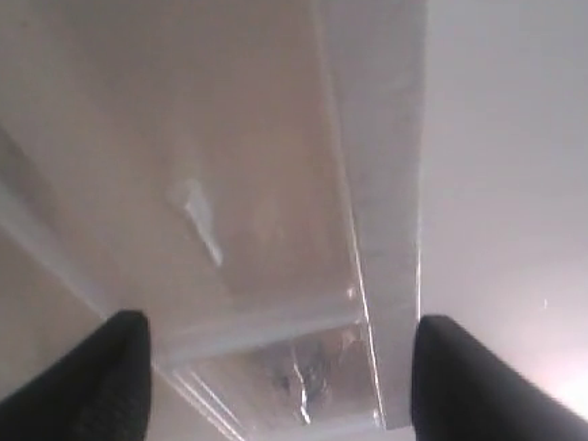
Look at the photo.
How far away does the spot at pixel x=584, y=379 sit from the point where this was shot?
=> 120.4 cm
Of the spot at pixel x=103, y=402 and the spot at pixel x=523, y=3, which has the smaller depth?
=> The spot at pixel x=103, y=402
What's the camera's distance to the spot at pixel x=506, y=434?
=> 7.9 cm
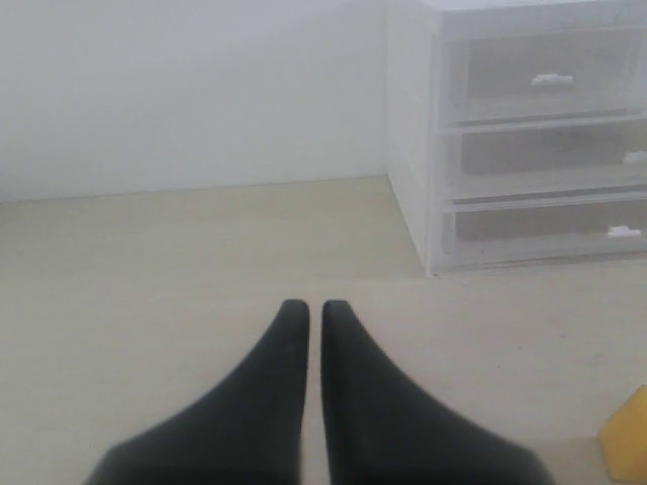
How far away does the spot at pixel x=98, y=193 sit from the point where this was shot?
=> 69.8 cm
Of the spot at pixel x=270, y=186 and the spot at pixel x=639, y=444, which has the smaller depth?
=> The spot at pixel x=639, y=444
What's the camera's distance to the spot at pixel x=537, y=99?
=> 42.0 cm
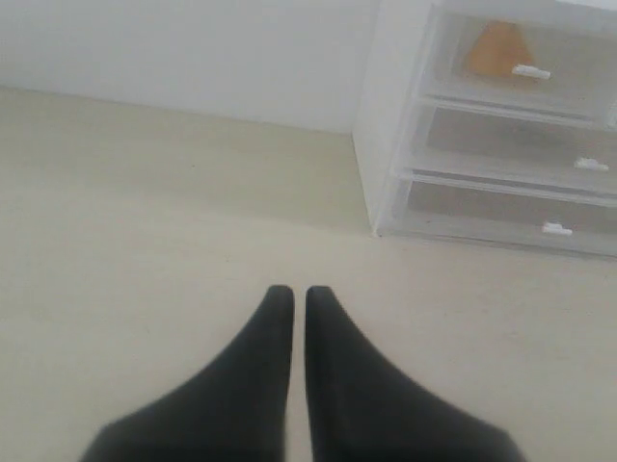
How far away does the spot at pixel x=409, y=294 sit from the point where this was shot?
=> 43.4 cm
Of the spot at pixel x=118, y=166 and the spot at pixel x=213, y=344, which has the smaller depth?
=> The spot at pixel x=213, y=344
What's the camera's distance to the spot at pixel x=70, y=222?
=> 44.9 cm
